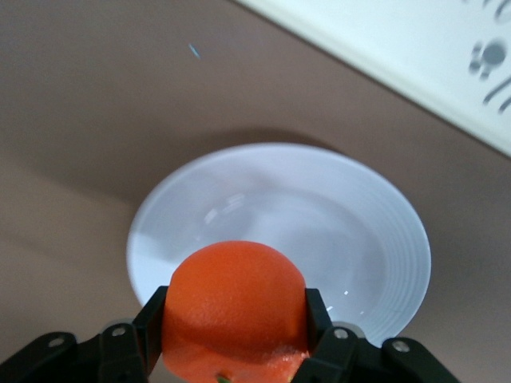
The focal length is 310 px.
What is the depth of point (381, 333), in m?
0.252
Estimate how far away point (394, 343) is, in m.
0.105
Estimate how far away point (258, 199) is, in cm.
22.1
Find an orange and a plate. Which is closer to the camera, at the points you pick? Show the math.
Orange: at (235, 325), depth ≈ 11.7 cm
Plate: at (306, 201), depth ≈ 21.9 cm
Comparison: 11.7 < 21.9
Closer: orange
